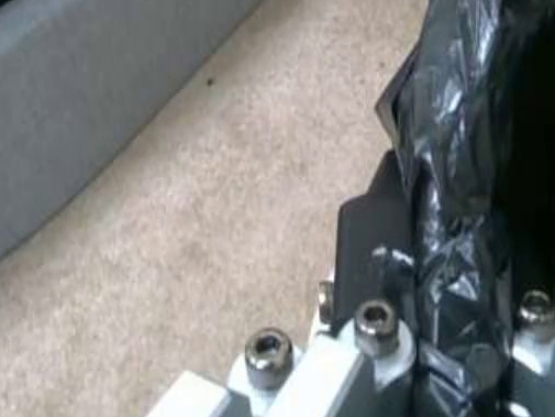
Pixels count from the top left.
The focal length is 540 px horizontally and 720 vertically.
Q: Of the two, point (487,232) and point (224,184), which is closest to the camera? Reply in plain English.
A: Pretty sure it's point (487,232).
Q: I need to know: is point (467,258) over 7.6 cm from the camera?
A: yes
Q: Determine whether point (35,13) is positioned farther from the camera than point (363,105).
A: no
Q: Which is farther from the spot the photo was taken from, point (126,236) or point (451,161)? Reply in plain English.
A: Looks like point (126,236).
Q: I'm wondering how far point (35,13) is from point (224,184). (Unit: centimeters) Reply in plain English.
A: roughly 23.5 cm
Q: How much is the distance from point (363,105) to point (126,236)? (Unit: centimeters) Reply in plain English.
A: Somewhere around 30.4 cm.
